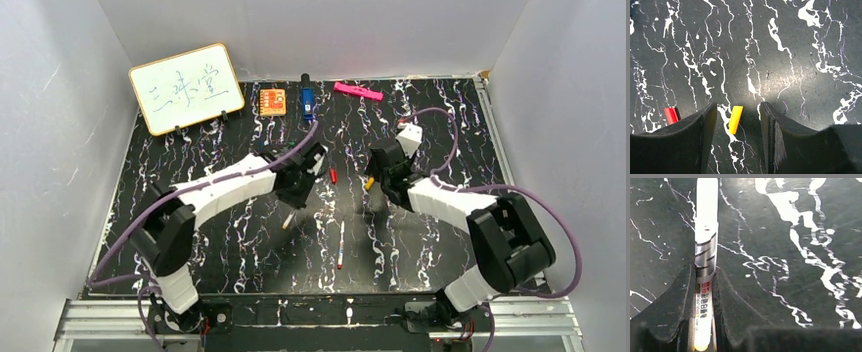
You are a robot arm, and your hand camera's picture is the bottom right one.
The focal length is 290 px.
Report the point-to-point distance between pixel (x=673, y=294) and the held pen at (x=706, y=214). Roughly is fine. Use a full sentence. From pixel (x=673, y=294) to the held pen at (x=706, y=214) it is 3 cm.
Depth to the held pen at (x=706, y=214), please. Roughly is fine. Use a full sentence. The held pen at (x=706, y=214) appears at a camera distance of 12 cm.
quick check: pixel (x=667, y=270) or pixel (x=706, y=239) closer to cam? Use a full sentence. Of pixel (x=667, y=270) and pixel (x=706, y=239), the shallower in depth is pixel (x=706, y=239).
How far from the camera would you say pixel (x=721, y=312) is? Roughly is fine. Use a full sentence. Pixel (x=721, y=312) is at a depth of 9 cm.
How much extra depth does pixel (x=822, y=264) have over pixel (x=673, y=294)? Roughly is fine. Use a full sentence. In this image, pixel (x=822, y=264) is behind pixel (x=673, y=294) by roughly 14 cm.
Which one is less deep in the scene, pixel (x=661, y=203) or pixel (x=756, y=258)? Use a full sentence. Depth-wise, of pixel (x=661, y=203) and pixel (x=756, y=258), the nearer is pixel (x=661, y=203).
Measure how far pixel (x=756, y=258) and pixel (x=721, y=312) are from each other. Roughly is fine. Use a full sentence. A straight line from pixel (x=756, y=258) to pixel (x=721, y=312) would be 14 cm long.
Estimate, in the real 3D scene, the distance from pixel (x=667, y=270) to pixel (x=706, y=239). Roughly is fine. Use a full sentence. From pixel (x=667, y=270) to pixel (x=706, y=239) it is 12 cm.
